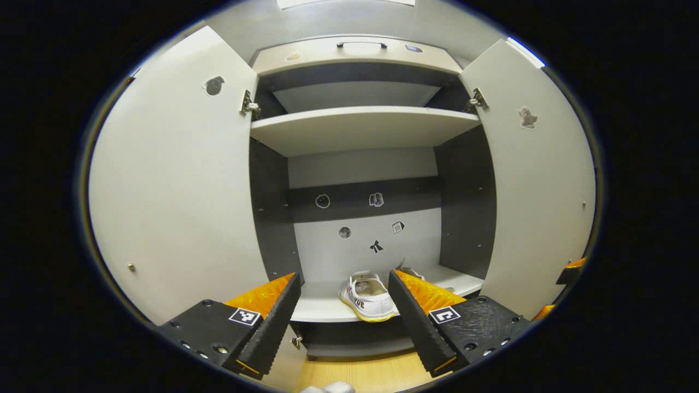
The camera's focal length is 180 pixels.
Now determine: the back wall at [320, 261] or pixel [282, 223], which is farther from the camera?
The back wall at [320, 261].
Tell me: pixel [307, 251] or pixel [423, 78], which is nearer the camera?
Pixel [423, 78].
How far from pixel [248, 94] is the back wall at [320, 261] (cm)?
54.3 centimeters.
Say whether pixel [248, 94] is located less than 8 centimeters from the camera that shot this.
No.
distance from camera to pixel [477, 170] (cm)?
31.7 centimeters.
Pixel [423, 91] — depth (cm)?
35.4 centimeters.
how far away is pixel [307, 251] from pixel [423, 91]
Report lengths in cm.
64.6 centimeters.
